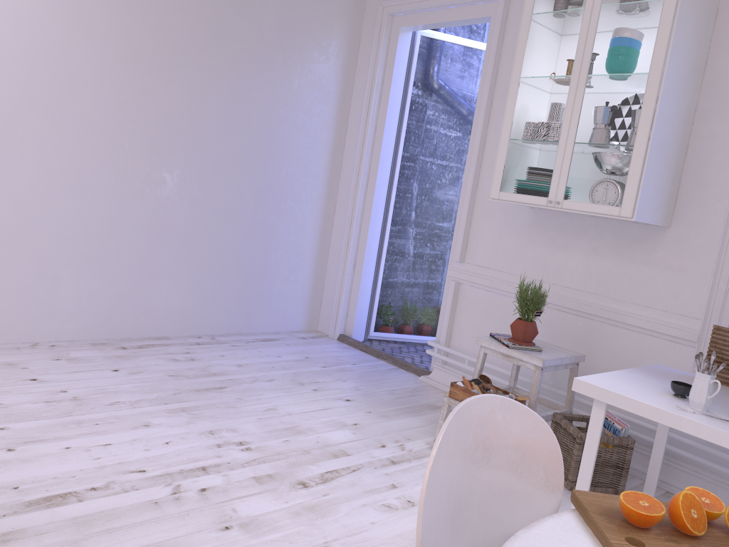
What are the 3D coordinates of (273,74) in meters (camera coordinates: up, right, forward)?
(1.40, -0.64, 4.43)

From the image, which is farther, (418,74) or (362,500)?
(418,74)

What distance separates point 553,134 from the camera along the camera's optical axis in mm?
3153

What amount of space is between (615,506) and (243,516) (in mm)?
1397

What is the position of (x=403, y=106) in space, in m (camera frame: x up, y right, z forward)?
(1.27, 0.30, 4.81)

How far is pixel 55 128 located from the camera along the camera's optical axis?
3.59 metres

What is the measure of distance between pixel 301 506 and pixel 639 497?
4.74 ft

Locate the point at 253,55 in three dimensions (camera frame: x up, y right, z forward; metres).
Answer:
(1.48, -0.75, 4.30)

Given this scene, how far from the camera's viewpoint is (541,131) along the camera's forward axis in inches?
126

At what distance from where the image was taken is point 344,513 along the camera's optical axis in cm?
234

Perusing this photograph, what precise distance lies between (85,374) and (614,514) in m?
2.90

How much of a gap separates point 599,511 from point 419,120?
13.1 ft

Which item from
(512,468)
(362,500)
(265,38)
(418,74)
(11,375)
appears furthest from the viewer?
(418,74)

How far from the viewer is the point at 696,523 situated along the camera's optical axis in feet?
3.82

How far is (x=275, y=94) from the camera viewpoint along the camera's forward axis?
4.48 metres

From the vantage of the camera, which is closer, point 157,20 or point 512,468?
point 512,468

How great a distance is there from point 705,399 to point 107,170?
132 inches

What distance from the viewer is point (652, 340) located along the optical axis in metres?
3.16

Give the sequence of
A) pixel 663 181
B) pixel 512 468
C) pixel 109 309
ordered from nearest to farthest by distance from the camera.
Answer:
pixel 512 468 < pixel 663 181 < pixel 109 309

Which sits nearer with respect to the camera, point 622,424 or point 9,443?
point 9,443

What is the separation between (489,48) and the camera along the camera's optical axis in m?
4.01

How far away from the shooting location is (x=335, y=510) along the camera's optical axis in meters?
2.36

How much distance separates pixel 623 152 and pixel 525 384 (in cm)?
147
